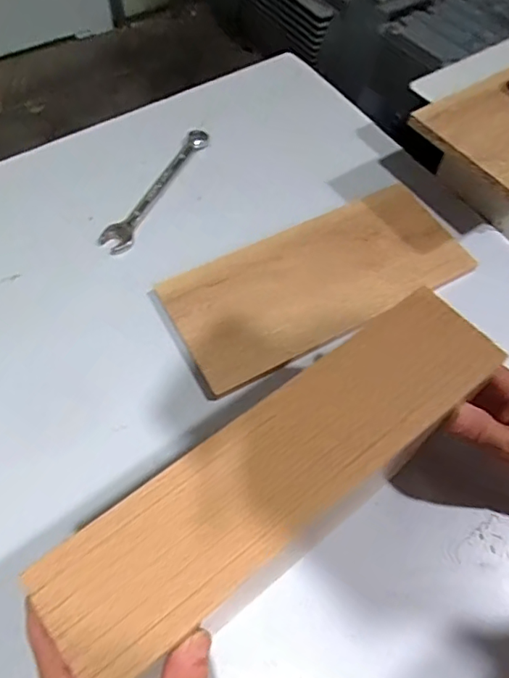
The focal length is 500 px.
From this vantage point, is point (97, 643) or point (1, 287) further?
point (1, 287)

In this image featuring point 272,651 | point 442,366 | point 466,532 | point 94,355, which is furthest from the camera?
point 94,355

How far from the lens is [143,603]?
0.249 meters

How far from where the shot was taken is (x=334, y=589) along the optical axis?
37.5 cm

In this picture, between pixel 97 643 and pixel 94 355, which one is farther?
pixel 94 355

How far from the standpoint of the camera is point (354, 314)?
18.99 inches

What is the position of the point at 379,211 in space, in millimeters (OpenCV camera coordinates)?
(135, -139, 546)

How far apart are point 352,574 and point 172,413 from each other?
19.1 centimetres

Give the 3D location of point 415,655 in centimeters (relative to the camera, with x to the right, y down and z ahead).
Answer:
(11.4, 22.5, 35.7)

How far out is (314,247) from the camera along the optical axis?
0.514 meters

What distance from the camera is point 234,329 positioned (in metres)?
0.461

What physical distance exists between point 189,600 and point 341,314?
300 mm

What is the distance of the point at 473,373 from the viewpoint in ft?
1.036

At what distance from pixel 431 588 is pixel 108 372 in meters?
0.317

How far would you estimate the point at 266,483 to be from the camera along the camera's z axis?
0.280 meters

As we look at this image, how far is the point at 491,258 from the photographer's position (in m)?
0.532

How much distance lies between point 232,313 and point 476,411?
22.3cm

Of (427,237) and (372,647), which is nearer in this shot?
(372,647)

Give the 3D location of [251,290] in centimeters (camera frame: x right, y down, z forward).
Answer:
(-0.2, -4.6, 47.9)

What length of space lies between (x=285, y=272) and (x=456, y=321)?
197 millimetres

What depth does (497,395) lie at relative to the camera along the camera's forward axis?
1.153ft

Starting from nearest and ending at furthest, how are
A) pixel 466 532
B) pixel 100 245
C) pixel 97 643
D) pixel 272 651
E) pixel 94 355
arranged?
pixel 97 643
pixel 272 651
pixel 466 532
pixel 94 355
pixel 100 245

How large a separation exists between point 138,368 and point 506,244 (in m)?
0.408
